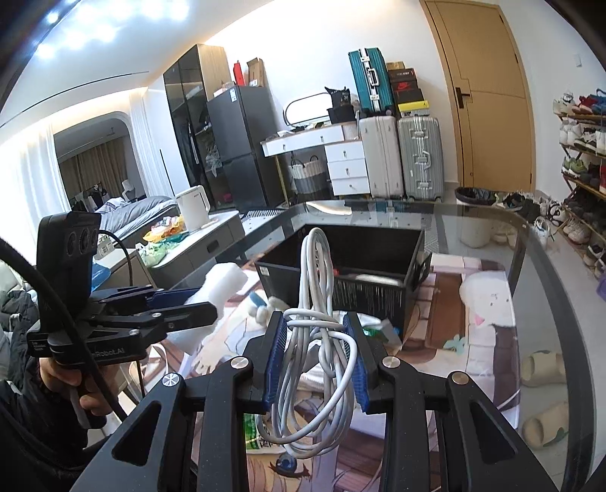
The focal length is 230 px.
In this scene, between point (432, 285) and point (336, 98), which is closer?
point (432, 285)

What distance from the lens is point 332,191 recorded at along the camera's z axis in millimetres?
2228

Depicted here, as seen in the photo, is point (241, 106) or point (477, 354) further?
point (241, 106)

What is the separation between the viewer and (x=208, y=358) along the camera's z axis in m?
0.242

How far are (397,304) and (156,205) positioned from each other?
232.4cm

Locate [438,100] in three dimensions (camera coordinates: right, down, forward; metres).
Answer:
(1.165, -1.529, 1.559)

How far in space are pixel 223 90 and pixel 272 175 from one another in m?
1.175

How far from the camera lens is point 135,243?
1413 mm

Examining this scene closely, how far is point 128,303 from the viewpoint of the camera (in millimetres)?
162

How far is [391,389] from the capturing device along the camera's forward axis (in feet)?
0.231

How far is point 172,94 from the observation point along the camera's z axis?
203.1 cm

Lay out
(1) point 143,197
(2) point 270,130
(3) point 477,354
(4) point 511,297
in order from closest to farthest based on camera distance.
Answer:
(3) point 477,354 < (4) point 511,297 < (2) point 270,130 < (1) point 143,197

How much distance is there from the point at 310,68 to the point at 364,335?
2673 millimetres

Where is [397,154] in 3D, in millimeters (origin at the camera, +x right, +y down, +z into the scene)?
(667, -869, 1650)

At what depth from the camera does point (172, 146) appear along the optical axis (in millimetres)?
2489

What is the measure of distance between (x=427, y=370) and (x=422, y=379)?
0.138 metres

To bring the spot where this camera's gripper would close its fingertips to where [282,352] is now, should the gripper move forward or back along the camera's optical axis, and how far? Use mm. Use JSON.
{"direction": "back", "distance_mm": 31}

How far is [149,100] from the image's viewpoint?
2.172 meters

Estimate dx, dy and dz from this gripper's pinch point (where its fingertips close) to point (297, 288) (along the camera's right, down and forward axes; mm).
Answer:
(-19, -8, 121)

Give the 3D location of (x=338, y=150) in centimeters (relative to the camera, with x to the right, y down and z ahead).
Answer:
(20.8, -97.3, 184.7)

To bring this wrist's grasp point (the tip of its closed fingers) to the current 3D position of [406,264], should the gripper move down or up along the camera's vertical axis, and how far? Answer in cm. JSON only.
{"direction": "up", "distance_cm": 3.3}

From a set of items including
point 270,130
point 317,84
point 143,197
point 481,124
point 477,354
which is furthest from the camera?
point 143,197

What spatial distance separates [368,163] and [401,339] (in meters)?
1.852

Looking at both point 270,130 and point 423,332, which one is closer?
point 423,332

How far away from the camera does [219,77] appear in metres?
1.929

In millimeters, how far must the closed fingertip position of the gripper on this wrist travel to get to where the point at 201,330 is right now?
108

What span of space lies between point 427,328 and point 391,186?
183.0 cm
